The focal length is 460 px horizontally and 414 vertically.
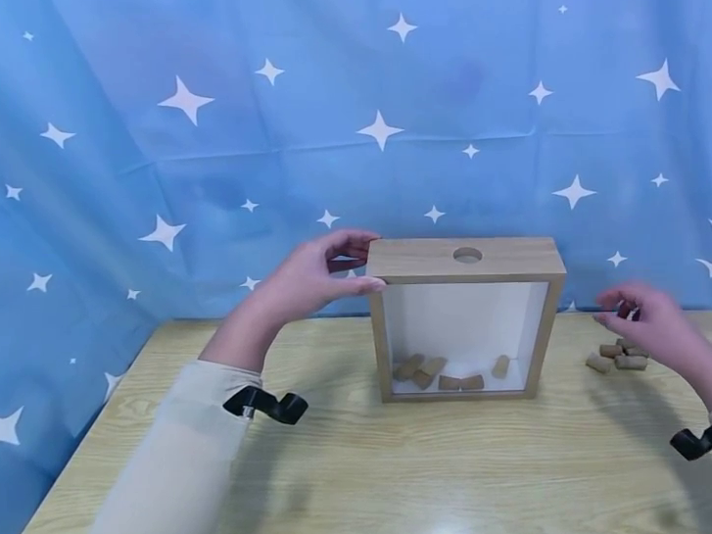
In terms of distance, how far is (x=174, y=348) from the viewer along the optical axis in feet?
2.689

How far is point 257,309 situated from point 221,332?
0.141 ft

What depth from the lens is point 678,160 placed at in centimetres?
55.9

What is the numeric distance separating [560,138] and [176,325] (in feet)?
2.334

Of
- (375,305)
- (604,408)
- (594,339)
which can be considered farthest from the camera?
(594,339)

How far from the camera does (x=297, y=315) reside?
0.511 m

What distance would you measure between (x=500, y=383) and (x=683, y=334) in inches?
10.85

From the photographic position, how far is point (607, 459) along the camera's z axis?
0.570m

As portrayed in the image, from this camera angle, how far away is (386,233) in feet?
2.382

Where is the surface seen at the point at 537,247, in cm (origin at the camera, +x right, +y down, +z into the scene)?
(21.4, -2.4, 51.8)

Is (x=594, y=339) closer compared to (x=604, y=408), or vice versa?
(x=604, y=408)

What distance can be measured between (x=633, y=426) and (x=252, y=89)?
710 mm

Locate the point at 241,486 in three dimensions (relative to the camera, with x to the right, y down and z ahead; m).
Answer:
(-0.133, 0.297, 0.624)

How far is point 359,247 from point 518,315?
25.6 centimetres

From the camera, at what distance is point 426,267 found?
0.515m

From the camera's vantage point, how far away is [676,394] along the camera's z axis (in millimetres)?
617

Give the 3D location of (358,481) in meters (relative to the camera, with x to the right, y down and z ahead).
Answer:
(0.007, 0.293, 0.602)

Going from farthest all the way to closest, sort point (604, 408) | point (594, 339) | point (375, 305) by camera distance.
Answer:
point (594, 339), point (604, 408), point (375, 305)

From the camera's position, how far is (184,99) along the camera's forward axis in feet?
1.992

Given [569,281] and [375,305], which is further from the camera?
[569,281]

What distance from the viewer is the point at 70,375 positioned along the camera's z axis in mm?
709

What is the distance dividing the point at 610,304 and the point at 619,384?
17.6 centimetres
